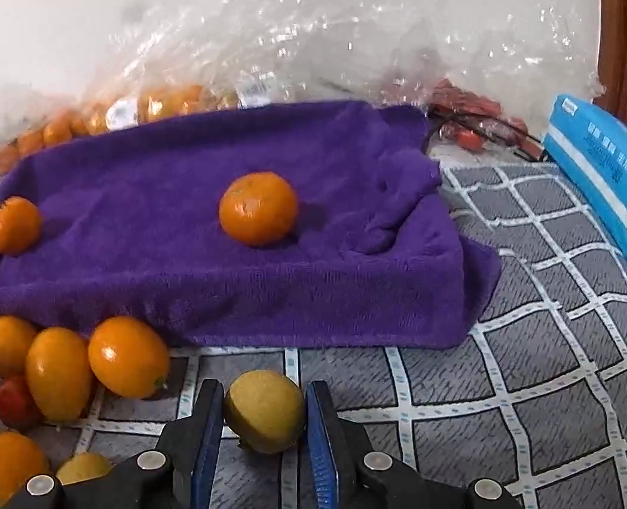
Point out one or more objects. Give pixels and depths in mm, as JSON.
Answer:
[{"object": "yellow fruit", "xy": [265, 411], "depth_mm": 104}]

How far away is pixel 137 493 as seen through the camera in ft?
0.180

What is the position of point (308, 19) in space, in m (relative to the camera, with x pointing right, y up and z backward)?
(0.003, 0.215, -0.287)

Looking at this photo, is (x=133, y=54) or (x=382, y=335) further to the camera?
(x=133, y=54)

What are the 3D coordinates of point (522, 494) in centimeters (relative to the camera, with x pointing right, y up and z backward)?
(7.7, -7.9, -9.3)

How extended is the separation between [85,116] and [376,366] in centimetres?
46.4

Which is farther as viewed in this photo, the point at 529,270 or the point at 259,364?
the point at 529,270

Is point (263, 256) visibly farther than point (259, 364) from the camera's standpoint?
Yes

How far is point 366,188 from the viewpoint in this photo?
23.1cm

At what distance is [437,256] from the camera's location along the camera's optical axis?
139 millimetres

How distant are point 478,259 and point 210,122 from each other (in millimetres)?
234

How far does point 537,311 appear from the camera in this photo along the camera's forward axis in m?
0.149

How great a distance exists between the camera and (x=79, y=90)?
1.376ft

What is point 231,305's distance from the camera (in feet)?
0.455

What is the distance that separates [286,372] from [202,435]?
0.211 ft

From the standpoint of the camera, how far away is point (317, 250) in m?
0.188

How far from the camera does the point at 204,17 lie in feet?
1.105

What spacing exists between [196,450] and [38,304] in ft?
0.383
